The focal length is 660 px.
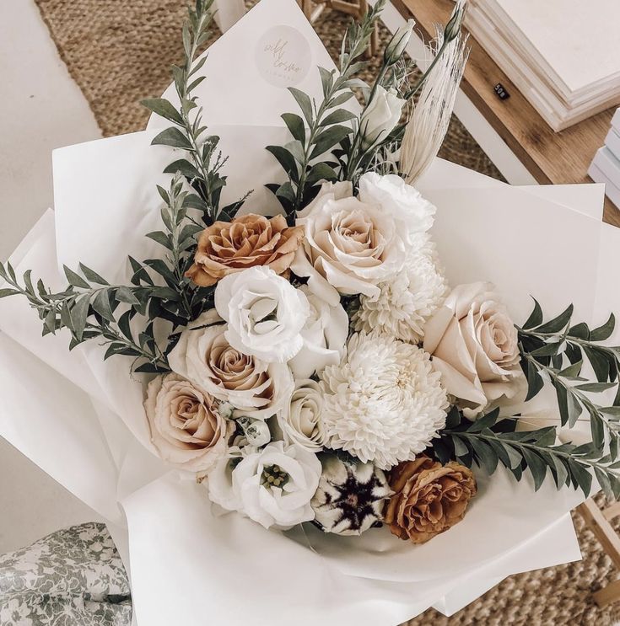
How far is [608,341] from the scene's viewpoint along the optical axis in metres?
0.54

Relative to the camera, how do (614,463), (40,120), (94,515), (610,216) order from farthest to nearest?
(40,120) > (94,515) > (610,216) > (614,463)

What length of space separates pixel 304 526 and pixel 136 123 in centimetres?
120

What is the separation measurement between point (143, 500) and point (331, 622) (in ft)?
0.60

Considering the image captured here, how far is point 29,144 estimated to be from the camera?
1578mm

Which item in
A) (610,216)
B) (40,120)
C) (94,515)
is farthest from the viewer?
(40,120)

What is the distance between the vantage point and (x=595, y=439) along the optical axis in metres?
0.49

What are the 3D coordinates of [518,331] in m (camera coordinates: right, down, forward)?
(0.18, 0.02, 0.55)

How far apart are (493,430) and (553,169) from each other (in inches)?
21.2

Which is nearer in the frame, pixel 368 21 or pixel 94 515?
pixel 368 21

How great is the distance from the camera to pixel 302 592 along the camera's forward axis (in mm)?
528

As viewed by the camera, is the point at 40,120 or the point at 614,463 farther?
the point at 40,120

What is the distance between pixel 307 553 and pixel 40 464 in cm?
24

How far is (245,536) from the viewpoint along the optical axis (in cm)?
57

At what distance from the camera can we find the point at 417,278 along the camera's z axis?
519mm

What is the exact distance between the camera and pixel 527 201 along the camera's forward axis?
562mm

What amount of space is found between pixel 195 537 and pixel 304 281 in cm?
24

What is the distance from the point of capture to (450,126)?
1496 millimetres

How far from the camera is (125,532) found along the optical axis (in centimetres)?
62

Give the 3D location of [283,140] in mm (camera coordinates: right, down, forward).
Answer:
(-24, -153, 582)

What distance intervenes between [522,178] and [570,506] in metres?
0.63

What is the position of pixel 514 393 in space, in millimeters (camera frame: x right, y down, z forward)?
(169, 67, 544)

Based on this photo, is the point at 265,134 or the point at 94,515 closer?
the point at 265,134
